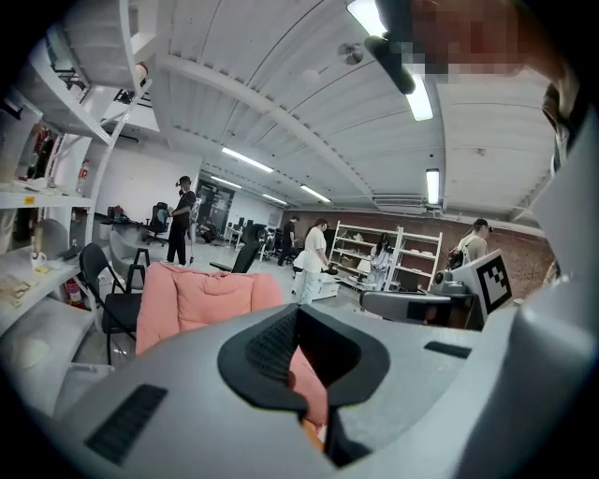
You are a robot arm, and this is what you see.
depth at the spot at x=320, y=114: 1.65m.
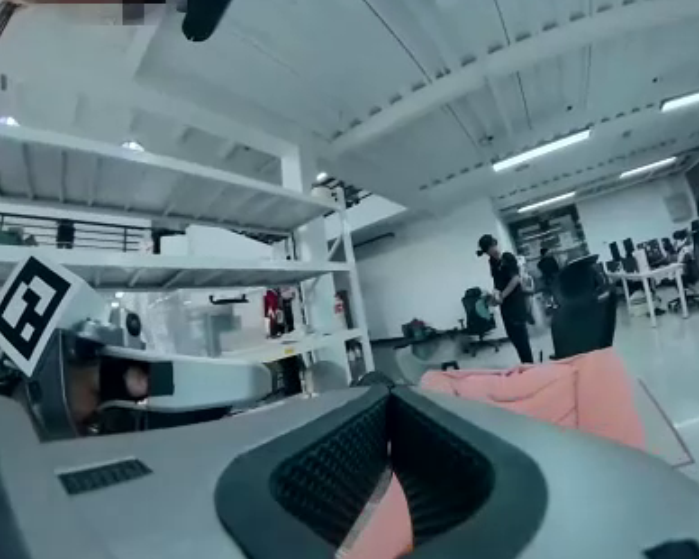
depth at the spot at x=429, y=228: 4.81m.
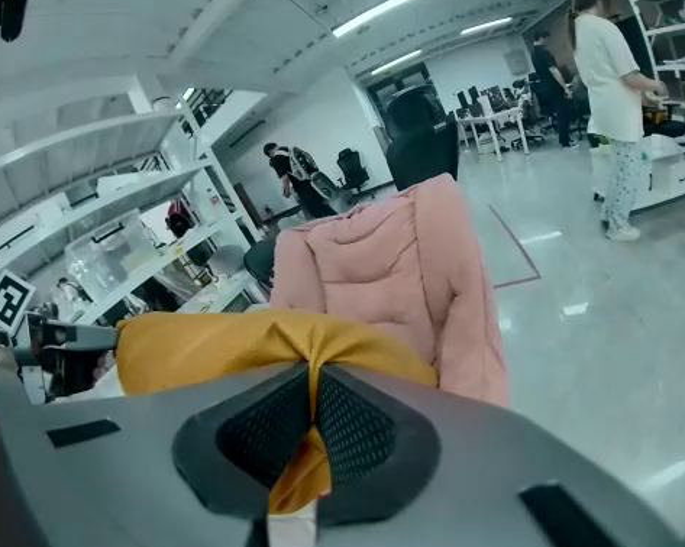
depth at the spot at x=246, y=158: 4.41m.
